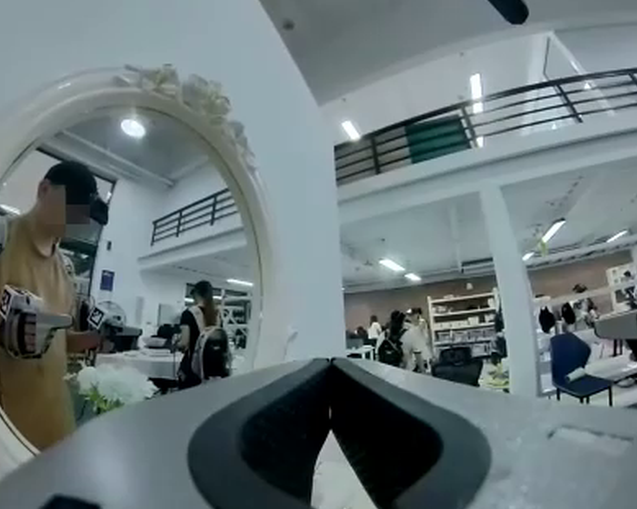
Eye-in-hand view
point (351, 112) camera distance:
13.3 feet
point (356, 180) / point (326, 99) distance:
6.5 feet
point (356, 180) camera distance:
10.4 feet
point (277, 293) camera depth:
1.7 feet
depth to point (343, 35):
10.0 feet
